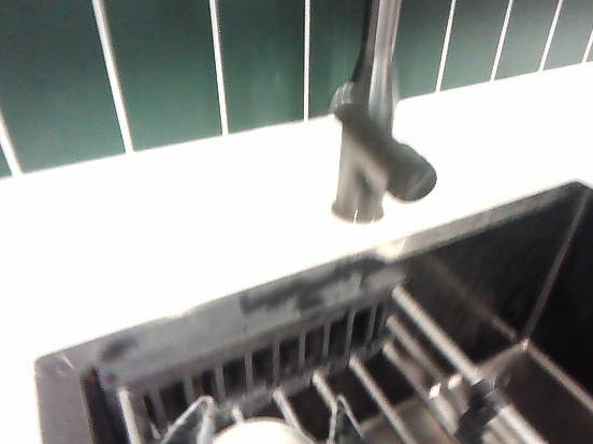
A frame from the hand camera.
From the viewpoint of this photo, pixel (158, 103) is 14.7 in away.
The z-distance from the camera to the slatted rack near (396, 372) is 14.8 in.
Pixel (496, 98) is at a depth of 21.0 in.
